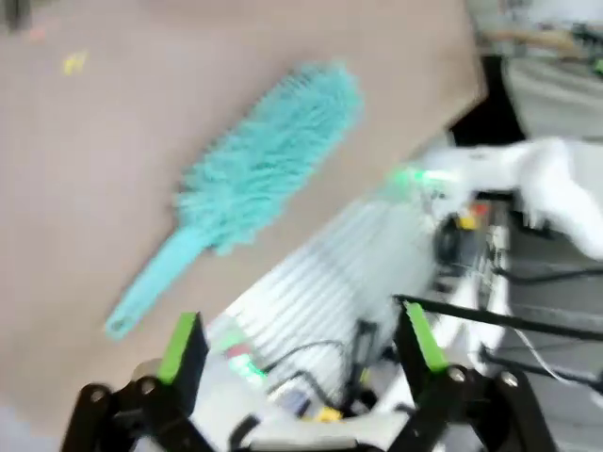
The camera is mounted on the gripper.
viewer distance to the surface at [13, 179] (cm): 23.4
camera depth of the surface at [57, 194] (cm): 26.6
depth reading for the surface at [224, 199] (cm): 35.4
the surface at [89, 106] observed depth (cm): 27.4
the surface at [391, 45] depth estimate (cm): 55.6
the surface at [454, 234] distance from lens (cm): 104.5
